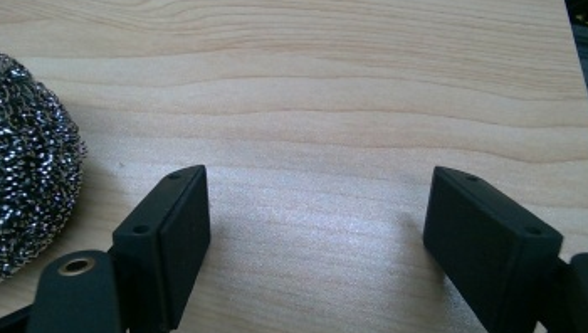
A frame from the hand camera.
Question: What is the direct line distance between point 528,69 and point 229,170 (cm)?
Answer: Roughly 12.1 centimeters.

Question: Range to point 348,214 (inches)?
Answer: 4.5 inches or so.

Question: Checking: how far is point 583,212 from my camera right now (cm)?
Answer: About 11.4 centimeters.

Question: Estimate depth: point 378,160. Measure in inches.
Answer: It's roughly 4.8 inches from the lens.

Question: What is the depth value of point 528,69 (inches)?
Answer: Depth: 5.6 inches.

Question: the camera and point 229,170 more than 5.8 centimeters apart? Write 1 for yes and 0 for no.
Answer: 1

